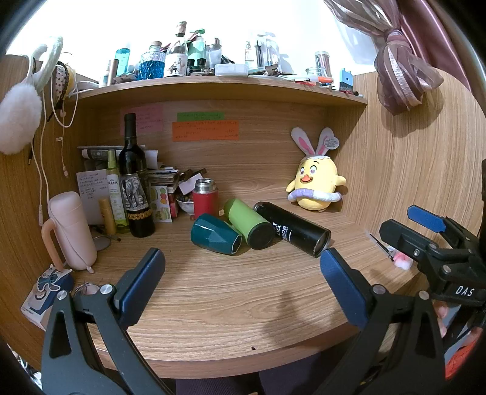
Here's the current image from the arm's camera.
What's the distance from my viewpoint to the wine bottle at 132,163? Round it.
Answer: 35 cm.
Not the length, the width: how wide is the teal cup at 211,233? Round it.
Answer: 6 cm.
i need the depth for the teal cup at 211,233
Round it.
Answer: 35 cm.
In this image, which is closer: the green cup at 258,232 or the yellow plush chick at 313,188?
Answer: The green cup.
